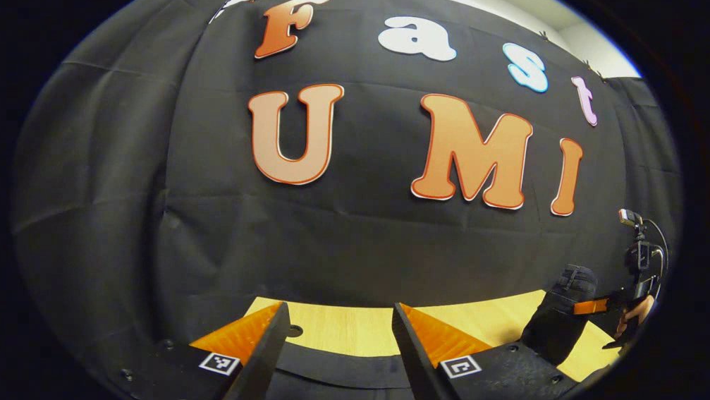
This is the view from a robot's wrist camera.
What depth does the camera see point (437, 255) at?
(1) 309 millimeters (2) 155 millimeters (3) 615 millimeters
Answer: 3
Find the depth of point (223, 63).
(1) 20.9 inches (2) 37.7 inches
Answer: 1
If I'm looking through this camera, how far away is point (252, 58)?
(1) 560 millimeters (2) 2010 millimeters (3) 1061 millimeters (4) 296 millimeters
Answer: 1
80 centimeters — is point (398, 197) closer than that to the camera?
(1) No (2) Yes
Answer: 2
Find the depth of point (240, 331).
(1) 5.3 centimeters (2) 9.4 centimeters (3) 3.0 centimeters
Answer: 2
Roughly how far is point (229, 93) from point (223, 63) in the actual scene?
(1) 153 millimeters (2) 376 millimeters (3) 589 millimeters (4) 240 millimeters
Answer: 1
